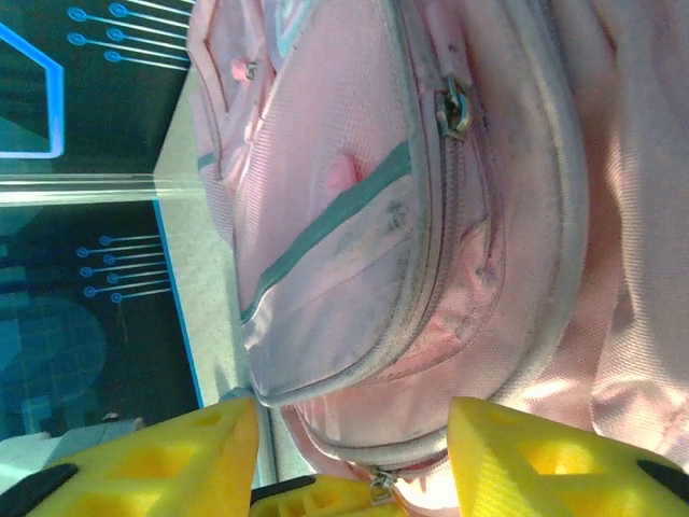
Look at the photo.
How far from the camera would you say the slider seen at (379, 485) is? 6.5 inches.
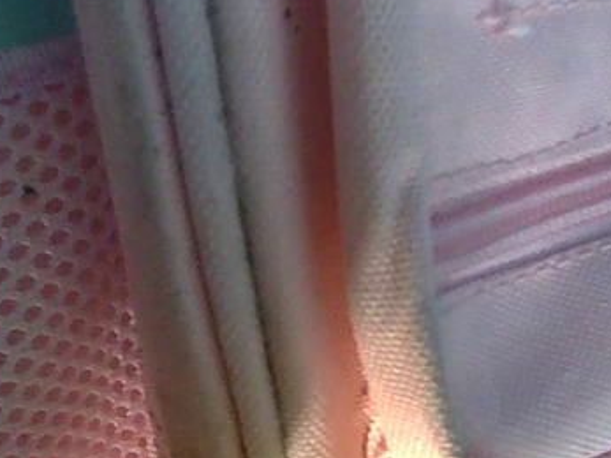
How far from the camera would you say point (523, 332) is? 3.1 inches.
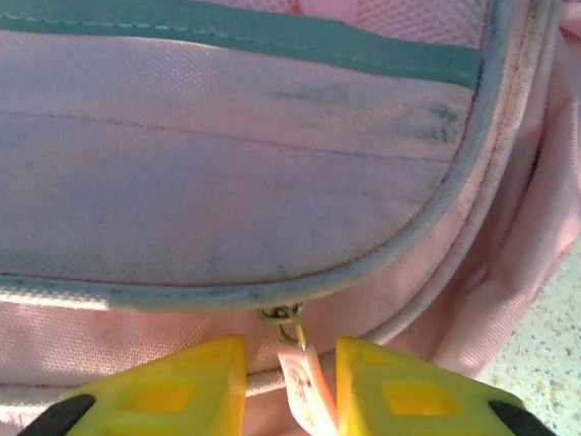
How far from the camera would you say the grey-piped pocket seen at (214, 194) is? 2.9 inches.
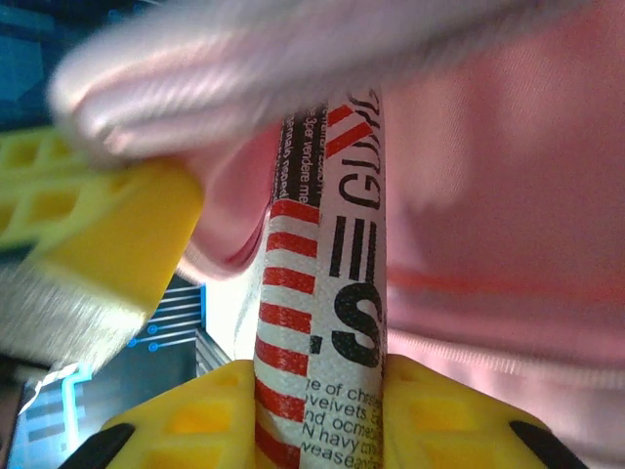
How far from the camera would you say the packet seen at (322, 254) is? 3.1 inches.
